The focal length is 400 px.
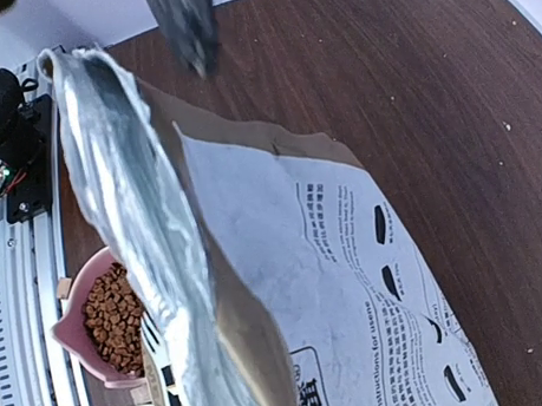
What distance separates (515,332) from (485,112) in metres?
0.25

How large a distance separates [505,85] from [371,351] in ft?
1.48

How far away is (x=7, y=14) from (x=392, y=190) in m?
0.62

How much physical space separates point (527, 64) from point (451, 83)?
0.434 ft

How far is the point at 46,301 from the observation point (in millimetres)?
385

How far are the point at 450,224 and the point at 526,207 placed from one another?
92 mm

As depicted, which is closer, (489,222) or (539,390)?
(539,390)

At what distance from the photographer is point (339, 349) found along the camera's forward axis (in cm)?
11.3

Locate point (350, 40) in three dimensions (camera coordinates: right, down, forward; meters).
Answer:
(0.101, -0.213, 0.488)

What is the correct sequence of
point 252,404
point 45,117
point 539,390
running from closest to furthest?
point 252,404, point 539,390, point 45,117

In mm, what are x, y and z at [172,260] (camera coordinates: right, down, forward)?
(-18, 10, 71)

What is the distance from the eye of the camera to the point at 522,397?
281mm

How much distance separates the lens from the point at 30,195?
438mm

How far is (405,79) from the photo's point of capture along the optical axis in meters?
0.45

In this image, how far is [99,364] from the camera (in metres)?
0.31

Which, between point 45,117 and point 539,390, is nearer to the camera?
point 539,390

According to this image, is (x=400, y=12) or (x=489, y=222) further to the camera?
(x=400, y=12)

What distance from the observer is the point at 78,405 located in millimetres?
332

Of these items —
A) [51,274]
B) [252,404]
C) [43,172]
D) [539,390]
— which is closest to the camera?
[252,404]

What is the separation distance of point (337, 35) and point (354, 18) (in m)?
0.05

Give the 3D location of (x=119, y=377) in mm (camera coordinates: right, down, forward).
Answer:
(-129, 144, 299)

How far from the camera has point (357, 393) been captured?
10.6 centimetres

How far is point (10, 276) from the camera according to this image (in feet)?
1.32
